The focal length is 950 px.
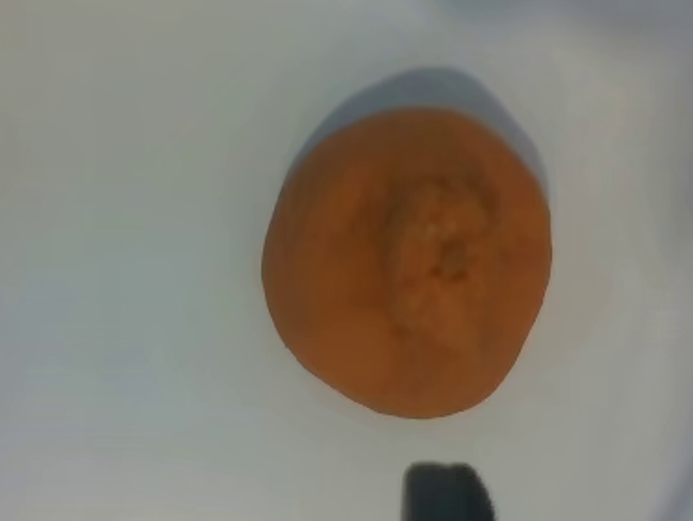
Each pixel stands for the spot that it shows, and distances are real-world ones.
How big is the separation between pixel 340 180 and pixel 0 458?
15.5 cm

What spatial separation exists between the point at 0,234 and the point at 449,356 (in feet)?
0.513

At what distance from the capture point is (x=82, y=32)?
1.025ft

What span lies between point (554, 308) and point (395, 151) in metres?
0.102

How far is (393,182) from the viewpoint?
11.60 inches

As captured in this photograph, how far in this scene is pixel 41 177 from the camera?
0.319 metres

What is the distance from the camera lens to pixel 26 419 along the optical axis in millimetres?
329

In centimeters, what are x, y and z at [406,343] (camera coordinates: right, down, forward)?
(1.8, 2.6, 29.6)

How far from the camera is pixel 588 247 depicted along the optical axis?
0.363m

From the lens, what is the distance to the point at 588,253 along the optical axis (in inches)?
14.29

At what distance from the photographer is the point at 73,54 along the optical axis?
1.027ft

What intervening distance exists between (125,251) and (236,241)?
0.039 meters

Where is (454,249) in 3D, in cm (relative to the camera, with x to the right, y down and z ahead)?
(3.2, -0.3, 28.3)

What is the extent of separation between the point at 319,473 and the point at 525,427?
0.078 m

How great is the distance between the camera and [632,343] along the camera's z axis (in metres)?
0.364

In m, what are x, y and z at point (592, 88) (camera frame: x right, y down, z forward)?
(0.089, -0.063, 0.356)

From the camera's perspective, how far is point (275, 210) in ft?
1.065

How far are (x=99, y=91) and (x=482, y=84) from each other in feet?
0.446
